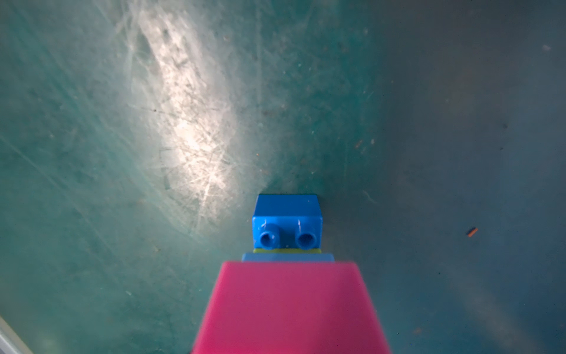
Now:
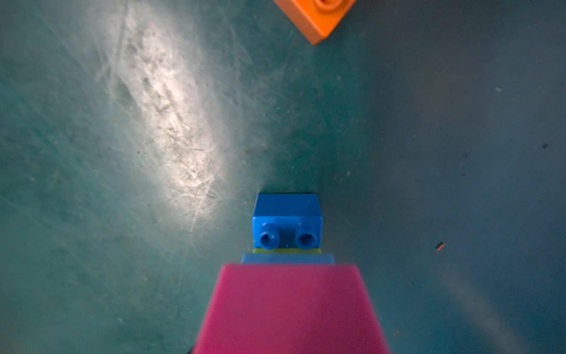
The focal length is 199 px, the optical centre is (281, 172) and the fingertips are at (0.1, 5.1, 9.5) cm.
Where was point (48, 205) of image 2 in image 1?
[65, 164]
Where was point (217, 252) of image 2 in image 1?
[229, 225]
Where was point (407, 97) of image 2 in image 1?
[440, 55]
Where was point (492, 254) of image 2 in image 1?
[533, 245]
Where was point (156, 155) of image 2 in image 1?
[172, 114]
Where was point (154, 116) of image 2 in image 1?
[172, 71]
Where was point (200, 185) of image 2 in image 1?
[215, 149]
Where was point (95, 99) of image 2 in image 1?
[115, 51]
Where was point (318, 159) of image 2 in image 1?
[340, 124]
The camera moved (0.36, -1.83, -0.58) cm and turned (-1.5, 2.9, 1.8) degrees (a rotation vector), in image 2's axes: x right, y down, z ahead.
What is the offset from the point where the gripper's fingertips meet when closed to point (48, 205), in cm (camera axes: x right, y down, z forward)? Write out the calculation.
Match in image 1: (65, 164)
Lens distortion: small
Corrected for the turn = (65, 164) rotated by (1.5, -2.9, -1.8) degrees = (41, 166)
Shift in y = 166 - 205 = -39 px
Pixels from centre = 166 - 172 = -6 px
Depth = (focal length * move down - pixels from centre * move ahead) / shift = (199 * (-1.83) - (-6) * (-0.58)) / (-39) = (-364.17 - 3.48) / (-39) = -367.65 / (-39) = 9.4 cm
Right of the camera = (x - centre x) * depth / focal length = (48 - 281) * 9.4 / 199 = -11.0 cm
Down from the camera = (y - centre y) * depth / focal length = (205 - 172) * 9.4 / 199 = 1.6 cm
From the fingertips = (right, down, depth) - fingertips = (-11.0, 1.6, 9.4) - (0.1, 5.1, 9.5) = (-11.1, -3.5, -0.1) cm
Between the fingers? no
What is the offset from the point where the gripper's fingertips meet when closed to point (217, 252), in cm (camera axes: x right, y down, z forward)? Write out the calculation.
Match in image 1: (229, 225)
Lens distortion: small
Corrected for the turn = (229, 225) rotated by (1.5, -2.9, -1.8) degrees = (220, 222)
Shift in y = 222 - 252 = -30 px
Pixels from centre = 222 - 172 = 50 px
Depth = (focal length * move down - pixels from centre * move ahead) / shift = (199 * (-1.83) - 50 * (-0.58)) / (-30) = (-364.17 - (-29)) / (-30) = -335.17 / (-30) = 11.2 cm
Right of the camera ~ -3.6 cm
Down from the camera ~ 4.2 cm
From the fingertips = (right, down, depth) - fingertips = (-3.6, 4.2, 11.2) - (0.1, 5.1, 9.5) = (-3.7, -0.9, 1.7) cm
Between the fingers? no
